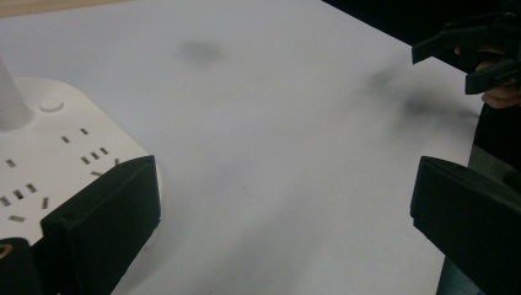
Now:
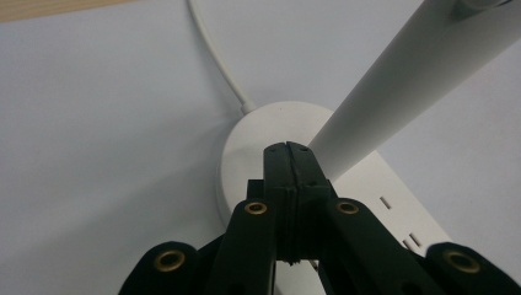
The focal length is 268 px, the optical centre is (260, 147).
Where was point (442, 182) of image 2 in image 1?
[194, 128]
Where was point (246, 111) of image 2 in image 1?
out of view
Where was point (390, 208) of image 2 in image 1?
[87, 134]
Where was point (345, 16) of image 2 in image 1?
[131, 30]
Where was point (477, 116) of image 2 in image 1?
[241, 83]
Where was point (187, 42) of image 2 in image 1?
out of view
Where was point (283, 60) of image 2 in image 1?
[55, 63]
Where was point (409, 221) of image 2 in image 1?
[103, 140]
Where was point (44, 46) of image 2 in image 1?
out of view
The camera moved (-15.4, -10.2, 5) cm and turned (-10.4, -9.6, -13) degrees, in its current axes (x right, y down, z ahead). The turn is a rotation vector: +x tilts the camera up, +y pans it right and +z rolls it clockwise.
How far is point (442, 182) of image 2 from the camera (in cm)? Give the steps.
Same point in image 1: (194, 128)
Lens distortion: small
With the camera's turn undone = (194, 128) rotated by (10.4, 9.6, 13) degrees = (250, 70)
Shift in x = 250 - 442 = -192 px
Pixels from centre = 250 - 260 = -10 px
Depth = (focal length × move right - pixels from centre × move ahead) / shift = (268 × (-15.4) - (-10) × 5) / (-192) = (-4127.2 - (-50)) / (-192) = -4077.2 / (-192) = 21.2 cm
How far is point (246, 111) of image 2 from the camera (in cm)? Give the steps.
Same point in image 1: out of view, so can't triangulate
Estimated depth ≈ 17.5 cm
